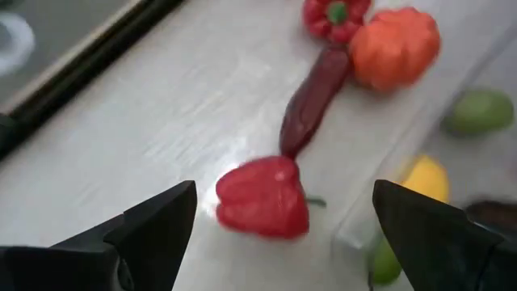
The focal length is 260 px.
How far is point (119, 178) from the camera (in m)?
0.258
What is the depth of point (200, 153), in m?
0.267
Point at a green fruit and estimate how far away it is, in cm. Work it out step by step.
Location: (481, 113)
Opposite edges: (478, 90), (478, 133)
Size in the image = 133 − 90 = 43 px
Physical size ≈ 4.1 cm
Distance from the camera = focal length × physical size / size in the image = 260 × 4.1 / 43 = 24.8 cm
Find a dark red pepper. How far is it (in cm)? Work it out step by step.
Location: (320, 87)
Opposite edges: (296, 92), (326, 109)
Size in the image = √((326 − 296)² + (109 − 92)²) = 34 px
Physical size ≈ 3.4 cm
Distance from the camera = focal length × physical size / size in the image = 260 × 3.4 / 34 = 26.0 cm
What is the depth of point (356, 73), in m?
0.265
